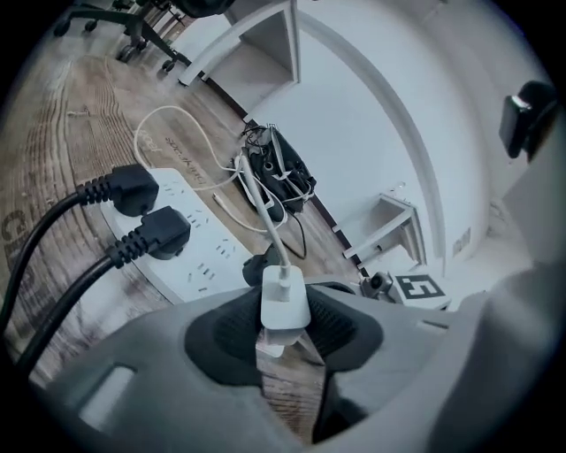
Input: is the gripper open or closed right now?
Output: closed on a charger
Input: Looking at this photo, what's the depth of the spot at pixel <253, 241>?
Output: 22.9 cm.
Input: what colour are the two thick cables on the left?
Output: the two thick cables on the left are black.
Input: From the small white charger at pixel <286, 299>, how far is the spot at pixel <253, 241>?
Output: 15.6 cm.
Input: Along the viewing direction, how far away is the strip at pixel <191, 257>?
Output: 9.7 cm.
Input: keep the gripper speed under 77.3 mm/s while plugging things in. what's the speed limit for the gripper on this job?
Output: 77.3 mm/s
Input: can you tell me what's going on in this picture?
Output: a gripper is near a power strip on a wood-look floor, with a charger on a cord at its fingers and a pile of cables by the wall.
